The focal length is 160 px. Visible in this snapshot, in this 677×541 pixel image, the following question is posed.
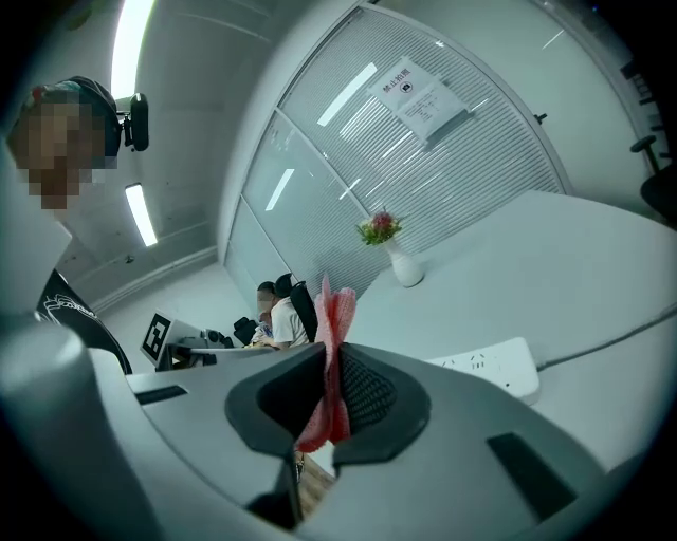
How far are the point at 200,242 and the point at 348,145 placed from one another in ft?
13.224

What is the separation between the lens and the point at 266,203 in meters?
1.696

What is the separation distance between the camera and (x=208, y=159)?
6.707 ft

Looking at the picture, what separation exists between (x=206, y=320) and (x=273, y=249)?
104.10 inches

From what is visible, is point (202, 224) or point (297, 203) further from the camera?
point (202, 224)

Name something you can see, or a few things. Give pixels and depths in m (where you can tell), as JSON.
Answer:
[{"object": "strip", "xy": [489, 367]}, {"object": "cloth", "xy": [329, 349], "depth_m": 0.095}]

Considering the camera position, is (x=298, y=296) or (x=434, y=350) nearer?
(x=434, y=350)

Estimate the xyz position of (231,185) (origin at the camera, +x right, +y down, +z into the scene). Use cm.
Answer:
(-149.5, -115.7, 194.2)

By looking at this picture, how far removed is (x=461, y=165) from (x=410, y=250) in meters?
0.598

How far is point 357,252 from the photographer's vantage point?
126.7 cm

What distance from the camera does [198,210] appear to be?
8.985 feet

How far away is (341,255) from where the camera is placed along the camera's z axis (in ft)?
4.498

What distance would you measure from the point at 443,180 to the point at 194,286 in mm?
4557

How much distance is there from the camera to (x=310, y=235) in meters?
1.489

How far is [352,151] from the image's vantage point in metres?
0.949

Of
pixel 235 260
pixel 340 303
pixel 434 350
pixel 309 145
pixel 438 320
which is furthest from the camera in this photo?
pixel 235 260

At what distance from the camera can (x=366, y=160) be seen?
0.928 meters

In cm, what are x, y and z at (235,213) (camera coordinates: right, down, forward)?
(-154.7, -80.0, 220.7)
